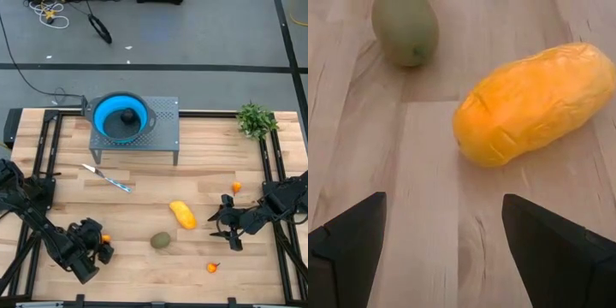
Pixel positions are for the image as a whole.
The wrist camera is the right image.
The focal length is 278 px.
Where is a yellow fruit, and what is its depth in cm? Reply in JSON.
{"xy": [535, 102], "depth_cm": 14.6}
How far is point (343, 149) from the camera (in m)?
0.201
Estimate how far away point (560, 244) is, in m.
0.069
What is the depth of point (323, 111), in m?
0.222
